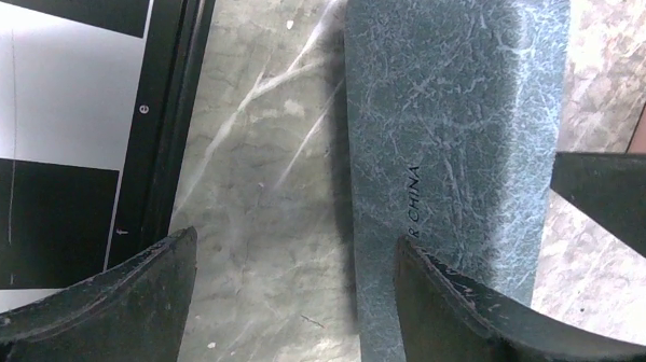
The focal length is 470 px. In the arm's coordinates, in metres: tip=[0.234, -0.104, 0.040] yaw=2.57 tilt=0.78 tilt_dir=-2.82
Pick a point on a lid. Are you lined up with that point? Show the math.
Lid: pixel (455, 128)
Where the gripper would land if it went straight down: (252, 210)
Gap right in the picture ≈ 0.027 m
Gap up in the picture ≈ 0.040 m
Picture right, in the arm's axes = (cos(yaw), sin(yaw)) = (cos(2.57), sin(2.57)) = (-0.841, 0.541)
Picture up, in the arm's axes = (-sin(yaw), cos(yaw)) = (-0.541, -0.841)
Move = gap right · picture right + gap up · picture up = 0.027 · (-0.841, 0.541) + 0.040 · (-0.541, -0.841) = (-0.044, -0.019) m
Goal = tip + move = (0.234, -0.104) + (-0.044, -0.019) = (0.190, -0.123) m
Length of the move = √((-0.044)² + (-0.019)²) = 0.048 m
Lined up (within 0.02 m)? 0.048 ≥ 0.02, so no
